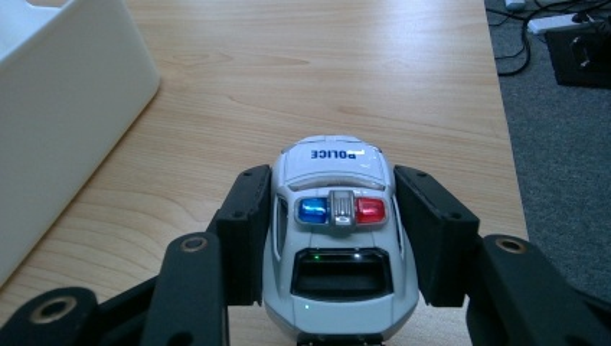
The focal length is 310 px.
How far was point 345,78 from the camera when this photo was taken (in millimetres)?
257

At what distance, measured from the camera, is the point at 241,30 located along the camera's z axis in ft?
1.026

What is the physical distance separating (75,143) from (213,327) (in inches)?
8.16

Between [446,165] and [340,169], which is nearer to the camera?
[340,169]

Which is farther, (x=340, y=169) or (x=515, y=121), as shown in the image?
(x=515, y=121)

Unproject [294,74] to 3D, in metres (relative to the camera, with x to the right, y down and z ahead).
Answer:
(-0.009, -0.083, 0.266)

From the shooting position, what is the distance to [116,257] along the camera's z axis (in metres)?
0.186

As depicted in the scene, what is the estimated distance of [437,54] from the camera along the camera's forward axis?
0.864 ft

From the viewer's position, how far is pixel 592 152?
91.3 centimetres

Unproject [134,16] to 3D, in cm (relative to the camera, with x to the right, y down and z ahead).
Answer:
(-19.3, -17.7, 35.2)

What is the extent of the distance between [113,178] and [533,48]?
148.7 cm

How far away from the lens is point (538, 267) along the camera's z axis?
60 millimetres

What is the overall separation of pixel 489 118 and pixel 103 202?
0.891 ft

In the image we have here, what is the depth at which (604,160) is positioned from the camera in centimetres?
89.4

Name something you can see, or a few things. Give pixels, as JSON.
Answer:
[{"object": "toy police car", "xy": [339, 245]}]

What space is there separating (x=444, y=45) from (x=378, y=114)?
4.02 inches

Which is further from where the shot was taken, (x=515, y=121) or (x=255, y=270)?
(x=515, y=121)

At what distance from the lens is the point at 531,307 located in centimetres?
5.1
